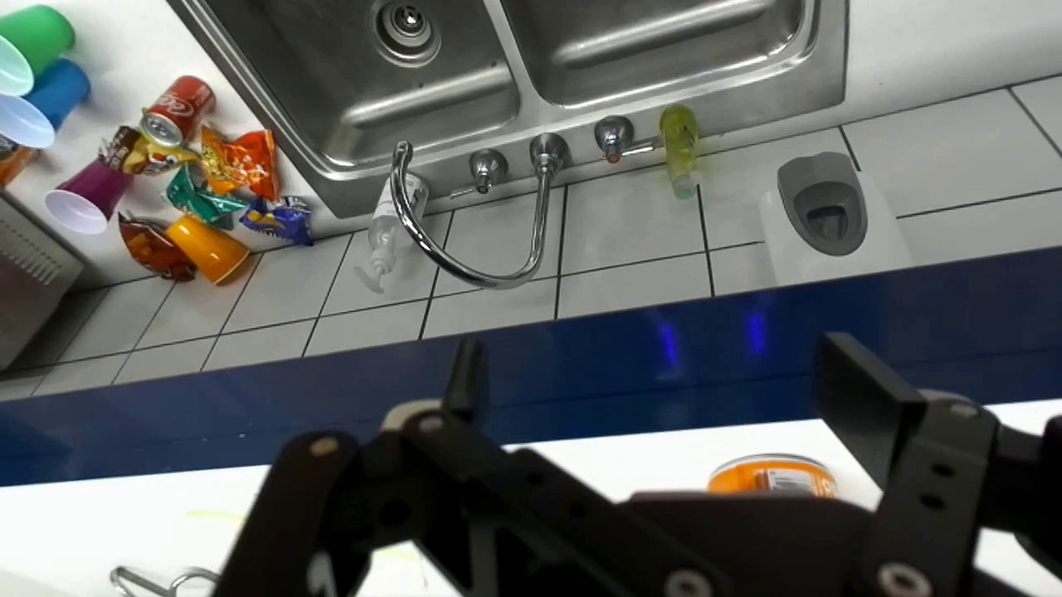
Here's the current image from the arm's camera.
Q1. Estimate the physical length of the can at (171, 118) from the picture. (Unit: inches) Digits only.
A1. 4.6

Q2. At what distance from the camera does the can at (171, 118) appear in inches? Digits only.
A2. 32.8

